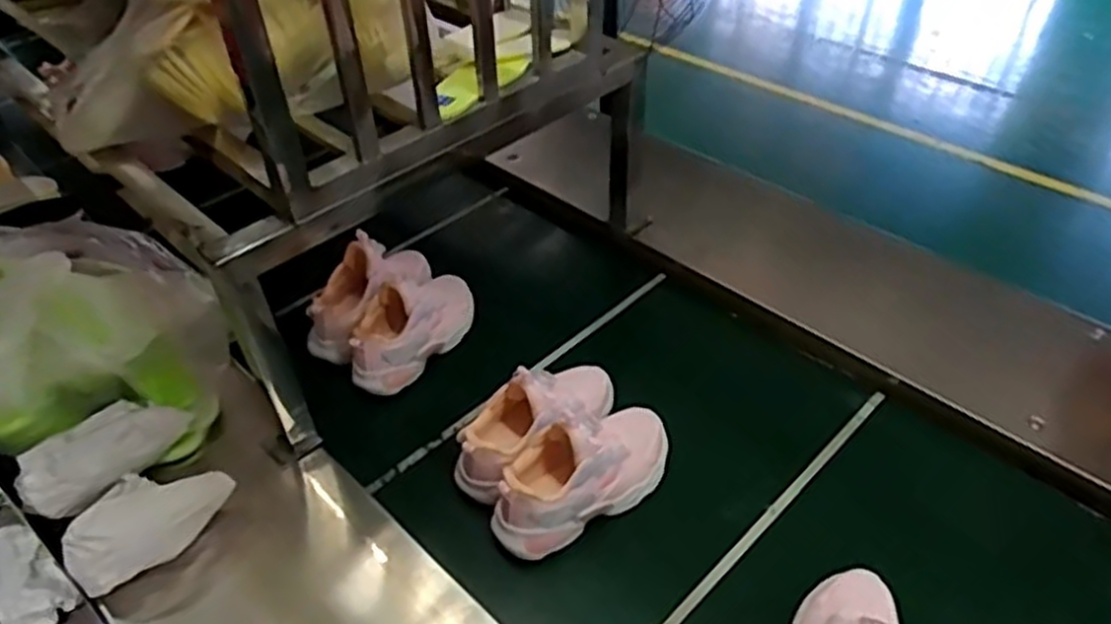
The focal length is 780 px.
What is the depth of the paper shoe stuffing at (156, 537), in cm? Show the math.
Opposite edges: (80, 586), (221, 471)
Physical size ≈ 16.8 cm
Apparent size = √((221 - 80)² + (586 - 471)²) = 182 px
Depth = focal length × physical size / apparent size = 780 × 16.8 / 182 = 72.0 cm
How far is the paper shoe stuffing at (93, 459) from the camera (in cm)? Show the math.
Opposite edges: (27, 510), (189, 412)
Physical size ≈ 18.4 cm
Apparent size = √((189 - 27)² + (510 - 412)²) = 189 px
Depth = focal length × physical size / apparent size = 780 × 18.4 / 189 = 75.9 cm
